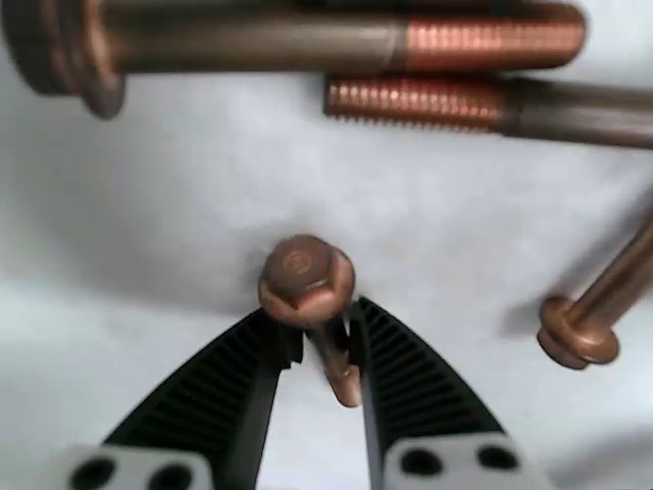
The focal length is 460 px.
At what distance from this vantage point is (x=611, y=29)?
0.067 meters

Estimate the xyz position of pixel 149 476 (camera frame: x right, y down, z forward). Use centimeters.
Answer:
(-2.7, 3.5, 7.1)

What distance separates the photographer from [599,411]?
0.563 ft

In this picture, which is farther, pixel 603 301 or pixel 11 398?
pixel 11 398

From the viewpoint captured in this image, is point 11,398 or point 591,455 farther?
point 591,455

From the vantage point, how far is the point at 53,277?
0.100 metres

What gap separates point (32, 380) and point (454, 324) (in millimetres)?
120

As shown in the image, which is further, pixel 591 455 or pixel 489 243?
pixel 591 455

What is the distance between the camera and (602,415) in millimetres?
175

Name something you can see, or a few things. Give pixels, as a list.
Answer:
- copper bolt [307,279]

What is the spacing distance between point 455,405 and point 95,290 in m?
0.082

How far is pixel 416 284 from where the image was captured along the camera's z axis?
4.32 inches

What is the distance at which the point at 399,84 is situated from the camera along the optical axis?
67 mm

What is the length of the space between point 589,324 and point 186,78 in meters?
0.105

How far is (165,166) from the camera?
0.080 m

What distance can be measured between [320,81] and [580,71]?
0.041m

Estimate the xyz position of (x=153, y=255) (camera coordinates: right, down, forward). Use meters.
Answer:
(-0.036, 0.002, 0.097)

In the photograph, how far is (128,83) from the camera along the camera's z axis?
0.228 feet
